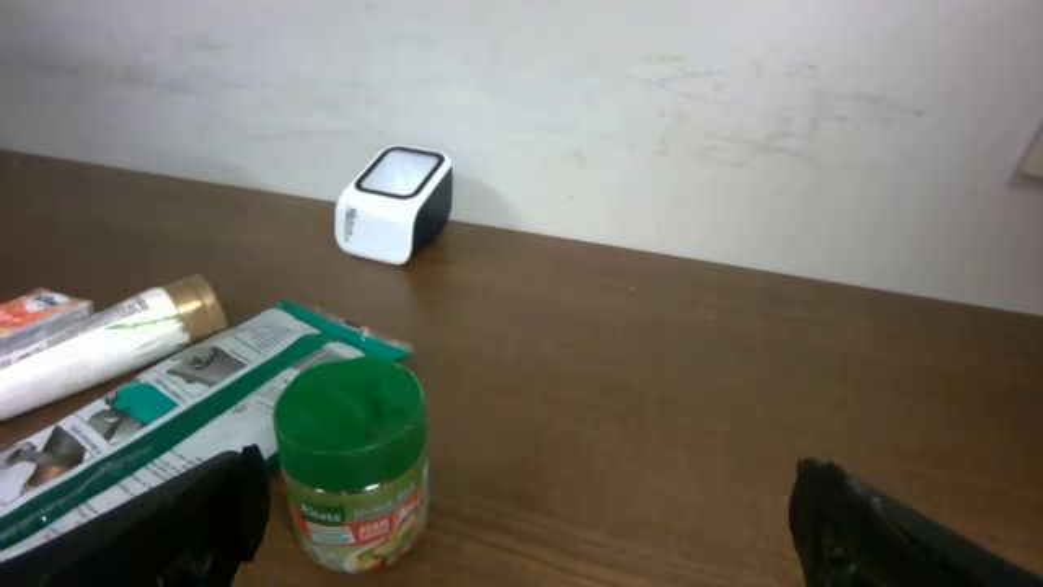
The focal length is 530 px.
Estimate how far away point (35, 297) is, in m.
0.396
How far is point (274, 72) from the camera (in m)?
0.625
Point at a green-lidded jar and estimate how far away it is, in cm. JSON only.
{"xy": [349, 408], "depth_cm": 23.4}
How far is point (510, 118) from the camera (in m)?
0.584
